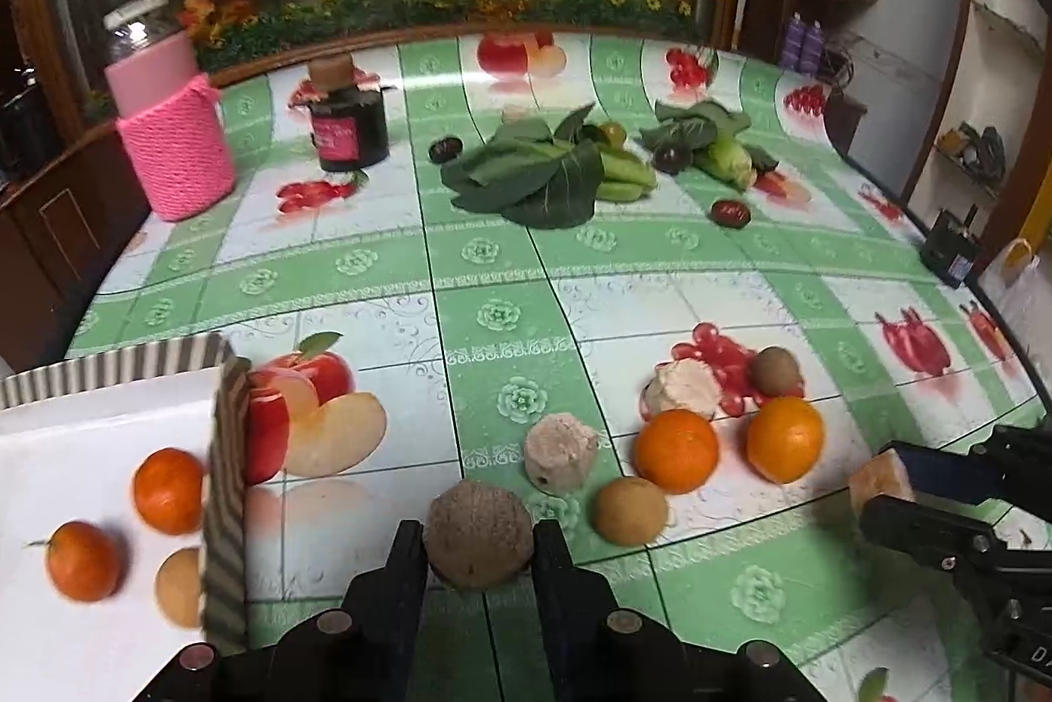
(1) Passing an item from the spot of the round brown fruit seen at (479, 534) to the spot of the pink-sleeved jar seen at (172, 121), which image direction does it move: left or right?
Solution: left
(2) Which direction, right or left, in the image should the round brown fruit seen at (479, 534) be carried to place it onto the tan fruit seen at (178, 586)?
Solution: left
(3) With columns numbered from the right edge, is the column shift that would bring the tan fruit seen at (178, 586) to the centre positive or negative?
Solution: negative
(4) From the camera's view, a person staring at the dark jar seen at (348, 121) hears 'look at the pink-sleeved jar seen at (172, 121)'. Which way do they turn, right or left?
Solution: left
